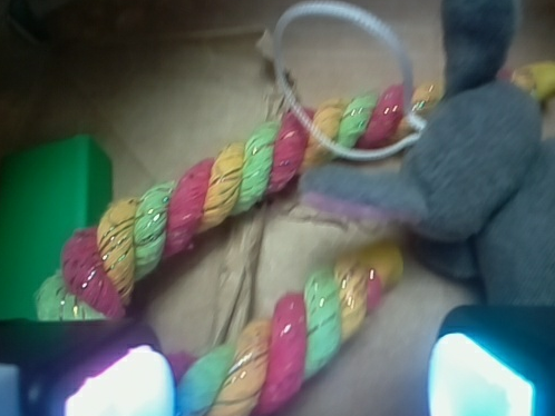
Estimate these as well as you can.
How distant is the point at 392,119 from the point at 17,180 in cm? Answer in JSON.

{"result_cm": 12.2}

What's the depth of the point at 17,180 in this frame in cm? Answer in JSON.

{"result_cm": 11.8}

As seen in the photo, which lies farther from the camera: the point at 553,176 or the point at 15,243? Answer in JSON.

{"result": "point at 15,243"}

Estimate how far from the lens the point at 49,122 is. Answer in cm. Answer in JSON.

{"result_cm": 13.8}

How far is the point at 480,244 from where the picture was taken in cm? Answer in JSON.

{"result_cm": 9.4}

